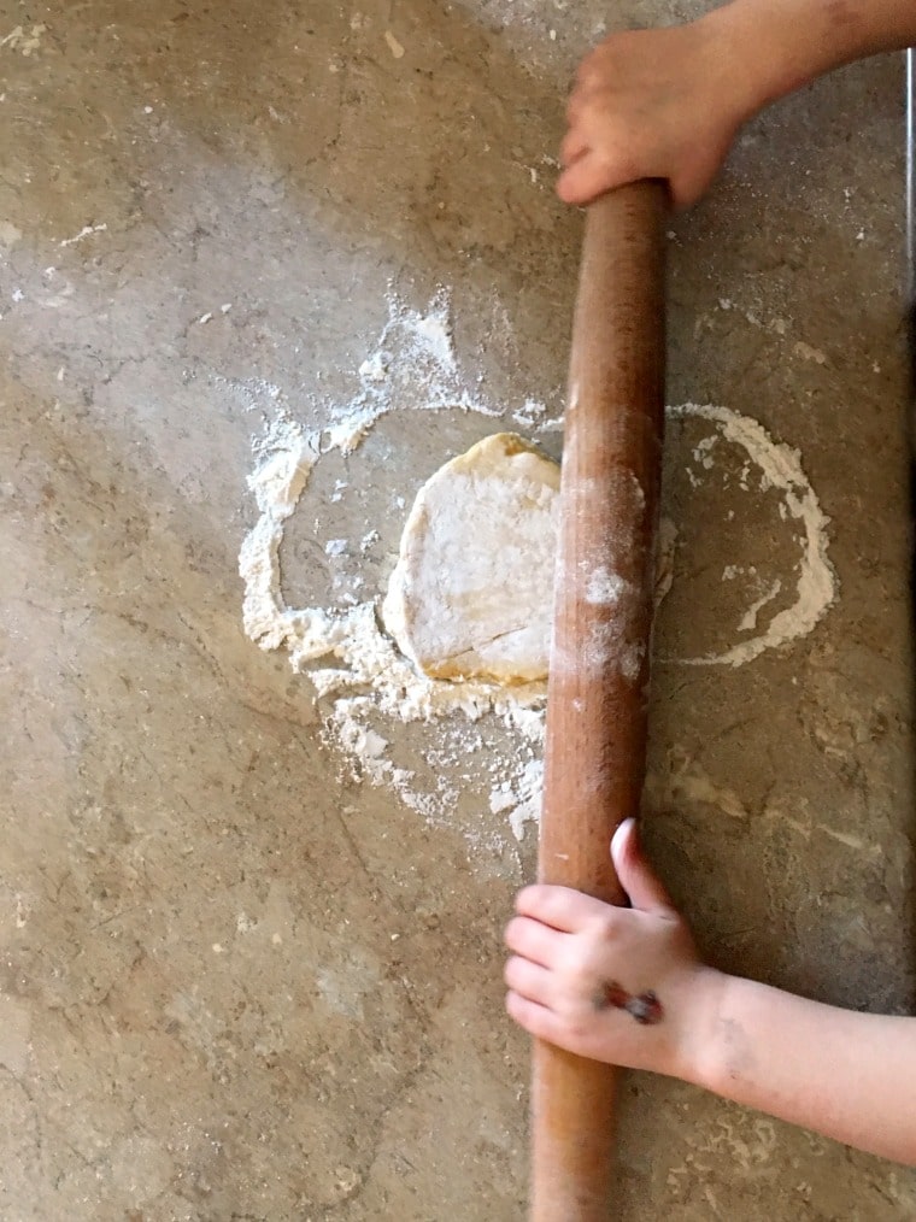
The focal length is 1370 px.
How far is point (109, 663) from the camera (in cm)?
57.1
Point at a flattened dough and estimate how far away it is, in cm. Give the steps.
Pixel: (480, 568)
Edges: (458, 677), (508, 433)
Size in pixels = √((508 - 458)² + (677 - 433)²) = 249 px
Real size ≈ 10.3 cm
Distance = focal length × real size / size in pixels = 1370 × 10.3 / 249 = 56.7 cm
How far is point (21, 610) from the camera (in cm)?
57.4
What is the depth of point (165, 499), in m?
0.581
